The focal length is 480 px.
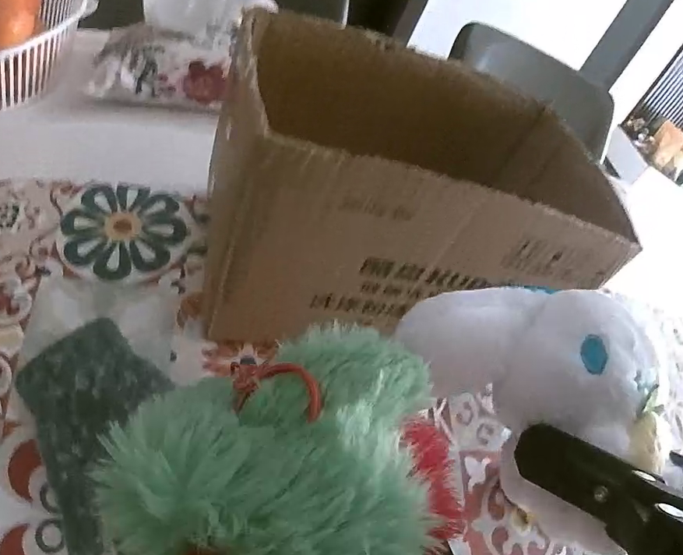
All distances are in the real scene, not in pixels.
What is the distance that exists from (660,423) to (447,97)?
0.852 ft

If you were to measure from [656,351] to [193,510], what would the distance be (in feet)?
0.52

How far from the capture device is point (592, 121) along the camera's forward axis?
29.79 inches

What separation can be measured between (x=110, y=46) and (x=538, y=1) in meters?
1.35

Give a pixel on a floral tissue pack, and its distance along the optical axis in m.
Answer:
(168, 59), 0.383 m

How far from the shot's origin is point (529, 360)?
13.6 cm

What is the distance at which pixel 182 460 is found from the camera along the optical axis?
0.247 ft

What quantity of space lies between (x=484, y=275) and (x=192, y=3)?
1.181 ft

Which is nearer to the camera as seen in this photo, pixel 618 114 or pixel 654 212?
pixel 654 212

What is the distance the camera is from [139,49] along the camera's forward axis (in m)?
0.38

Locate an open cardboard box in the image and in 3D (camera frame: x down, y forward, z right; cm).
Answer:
[402,184], at (-3.9, 19.6, 2.5)

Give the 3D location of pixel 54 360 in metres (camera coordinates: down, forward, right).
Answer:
(0.038, 0.213, -0.147)

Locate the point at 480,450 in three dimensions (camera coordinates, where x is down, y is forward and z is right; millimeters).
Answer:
(113, 300, 96)

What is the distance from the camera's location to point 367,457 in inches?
3.05

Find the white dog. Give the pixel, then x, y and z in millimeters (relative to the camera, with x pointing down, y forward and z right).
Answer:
(558,363), at (23, 134, 66)

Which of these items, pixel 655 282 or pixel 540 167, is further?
pixel 655 282

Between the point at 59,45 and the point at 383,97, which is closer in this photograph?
the point at 383,97

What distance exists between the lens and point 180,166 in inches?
14.54

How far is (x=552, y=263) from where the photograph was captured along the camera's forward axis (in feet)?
0.82

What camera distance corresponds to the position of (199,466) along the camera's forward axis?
7.4 centimetres
